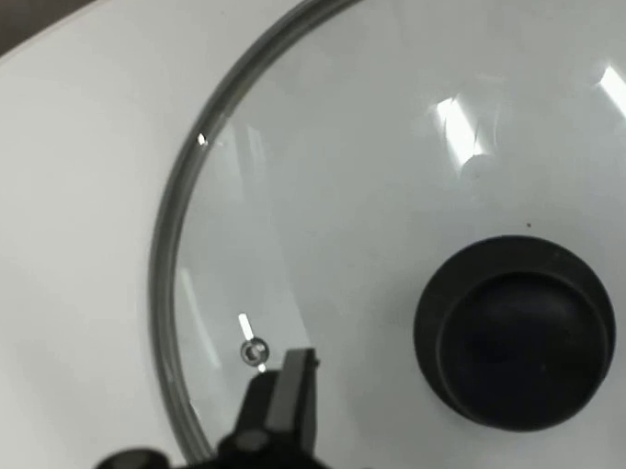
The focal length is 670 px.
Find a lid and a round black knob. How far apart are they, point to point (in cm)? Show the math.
Lid: at (530, 180), depth ≈ 23.3 cm
Round black knob: at (514, 318), depth ≈ 19.0 cm
Gap across the image ≈ 4.9 cm
Depth gap = 23.3 − 19.0 = 4.3 cm
Total distance = √(gap across the image² + depth gap²) = √(4.9² + 4.3²) = 6.5 cm
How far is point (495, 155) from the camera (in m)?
0.233
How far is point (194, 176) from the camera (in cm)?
24.6
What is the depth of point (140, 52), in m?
0.244
